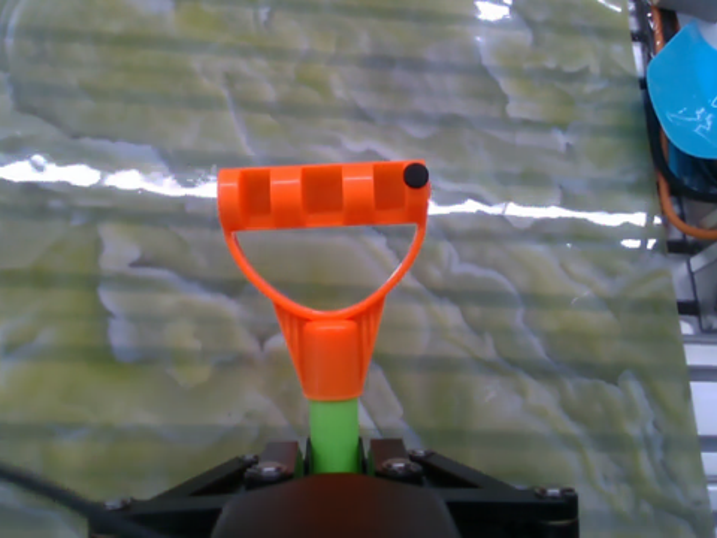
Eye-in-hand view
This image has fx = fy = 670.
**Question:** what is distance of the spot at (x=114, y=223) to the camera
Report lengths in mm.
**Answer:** The spot at (x=114, y=223) sits about 379 millimeters away.

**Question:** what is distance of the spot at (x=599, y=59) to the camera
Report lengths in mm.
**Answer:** The spot at (x=599, y=59) sits about 473 millimeters away.

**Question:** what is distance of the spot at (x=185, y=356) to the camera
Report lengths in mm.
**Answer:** The spot at (x=185, y=356) sits about 358 millimeters away.

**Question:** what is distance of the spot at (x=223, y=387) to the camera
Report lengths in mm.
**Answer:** The spot at (x=223, y=387) sits about 356 millimeters away.

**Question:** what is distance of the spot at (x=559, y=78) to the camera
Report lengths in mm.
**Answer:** The spot at (x=559, y=78) sits about 462 millimeters away.

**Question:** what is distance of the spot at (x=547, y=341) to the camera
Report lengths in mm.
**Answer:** The spot at (x=547, y=341) sits about 392 millimeters away.

